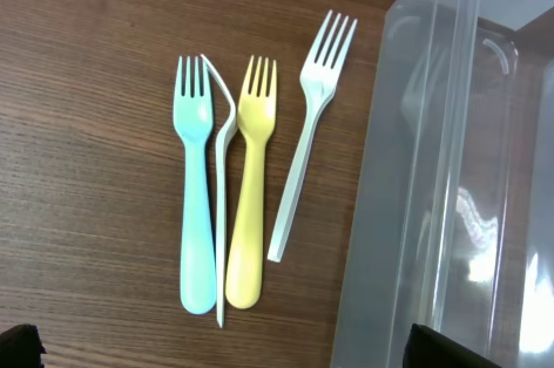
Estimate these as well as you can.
If the arm on the image's left takes whichever of the two is further left, which does it take, the blue fork located at column 194, row 104 or the thin white fork located at column 322, row 68? the blue fork
When the thin white fork located at column 322, row 68 and the blue fork located at column 194, row 104 are slid together sideways, which edge of the blue fork located at column 194, row 104 makes contact, left or right? right
